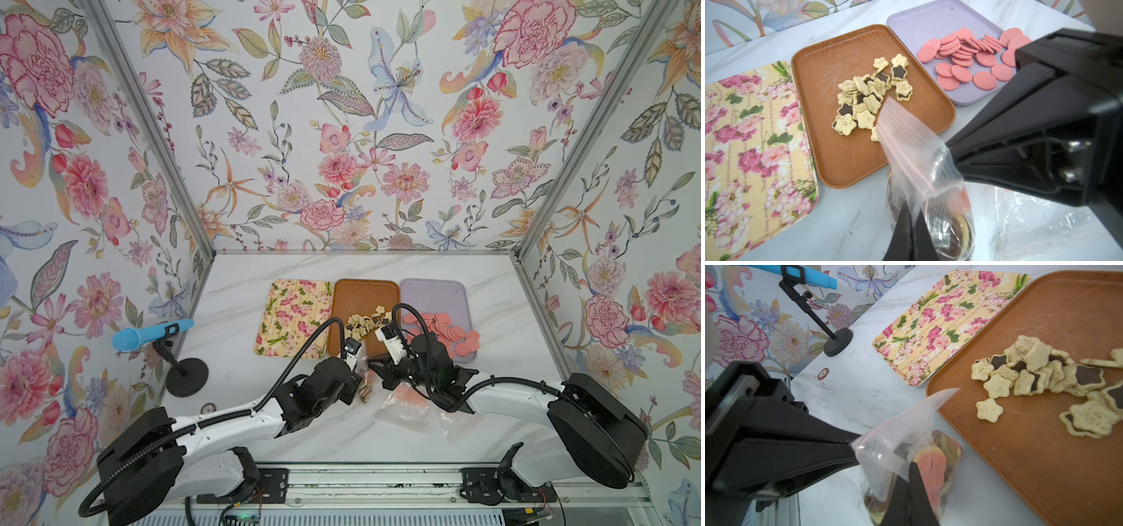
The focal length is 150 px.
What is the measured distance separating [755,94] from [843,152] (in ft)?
0.701

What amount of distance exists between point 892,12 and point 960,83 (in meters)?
0.291

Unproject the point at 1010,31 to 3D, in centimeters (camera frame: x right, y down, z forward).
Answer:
(21.5, -19.5, 31.9)

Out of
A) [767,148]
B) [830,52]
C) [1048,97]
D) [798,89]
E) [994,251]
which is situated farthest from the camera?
[830,52]

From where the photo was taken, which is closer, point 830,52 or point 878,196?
point 878,196

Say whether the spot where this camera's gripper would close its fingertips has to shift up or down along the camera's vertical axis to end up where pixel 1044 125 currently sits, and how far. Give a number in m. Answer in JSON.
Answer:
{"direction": "up", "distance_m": 0.051}

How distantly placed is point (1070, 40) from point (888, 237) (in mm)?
220

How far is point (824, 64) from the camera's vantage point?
0.306 meters

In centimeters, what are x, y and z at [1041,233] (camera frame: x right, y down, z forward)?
(15.2, 11.6, 17.2)

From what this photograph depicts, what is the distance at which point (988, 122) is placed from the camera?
0.262 ft

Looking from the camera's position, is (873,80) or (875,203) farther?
(873,80)

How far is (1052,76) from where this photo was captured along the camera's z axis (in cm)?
6.8

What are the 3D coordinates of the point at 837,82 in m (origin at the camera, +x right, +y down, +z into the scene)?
(-0.145, -0.081, 0.282)

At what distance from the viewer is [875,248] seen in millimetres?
167

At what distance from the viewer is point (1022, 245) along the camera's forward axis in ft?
0.547

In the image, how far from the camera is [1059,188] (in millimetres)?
74

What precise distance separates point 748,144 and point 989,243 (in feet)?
1.173

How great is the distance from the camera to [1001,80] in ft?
0.911

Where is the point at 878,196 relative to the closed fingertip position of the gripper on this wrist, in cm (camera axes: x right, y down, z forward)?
(-4.4, 3.5, 9.7)

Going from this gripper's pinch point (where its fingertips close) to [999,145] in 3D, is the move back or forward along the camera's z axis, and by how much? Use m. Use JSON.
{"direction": "back", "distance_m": 0.020}

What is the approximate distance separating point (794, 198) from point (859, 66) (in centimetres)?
23.7

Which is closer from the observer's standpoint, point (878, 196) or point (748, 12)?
point (878, 196)

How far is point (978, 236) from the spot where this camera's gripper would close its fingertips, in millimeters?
129

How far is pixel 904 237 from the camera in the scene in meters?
0.066

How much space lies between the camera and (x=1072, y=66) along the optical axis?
0.210 feet

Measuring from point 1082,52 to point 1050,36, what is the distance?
2.9 cm

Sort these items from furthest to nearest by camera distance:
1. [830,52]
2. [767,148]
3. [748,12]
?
[748,12] → [830,52] → [767,148]
